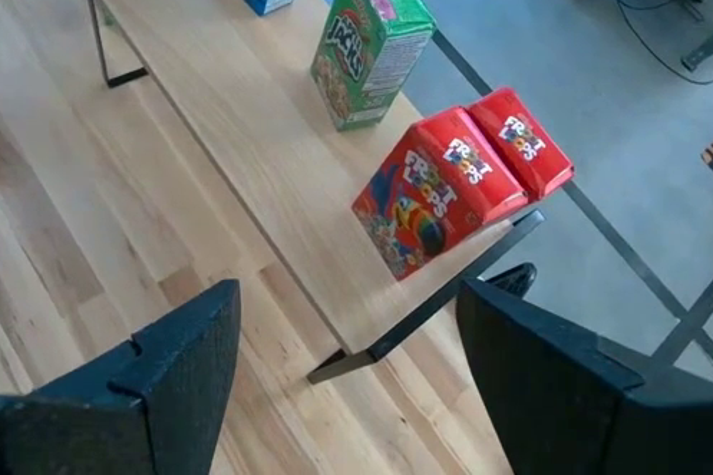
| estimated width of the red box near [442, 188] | 0.07 m. |
